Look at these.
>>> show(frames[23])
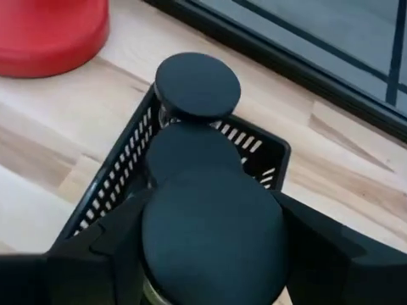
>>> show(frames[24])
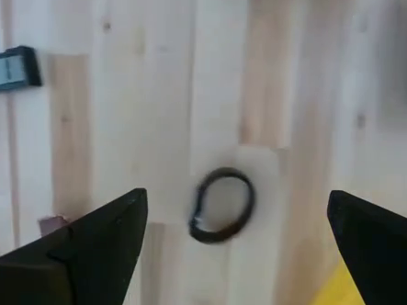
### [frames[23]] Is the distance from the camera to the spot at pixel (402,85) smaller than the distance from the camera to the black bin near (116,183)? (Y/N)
N

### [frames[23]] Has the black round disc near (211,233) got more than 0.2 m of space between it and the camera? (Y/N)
N

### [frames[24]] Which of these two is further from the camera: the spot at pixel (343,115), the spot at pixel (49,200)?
The spot at pixel (49,200) is deeper.

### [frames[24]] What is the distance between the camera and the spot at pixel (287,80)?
0.251 m or so.

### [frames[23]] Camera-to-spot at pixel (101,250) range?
It's roughly 0.059 m from the lens.

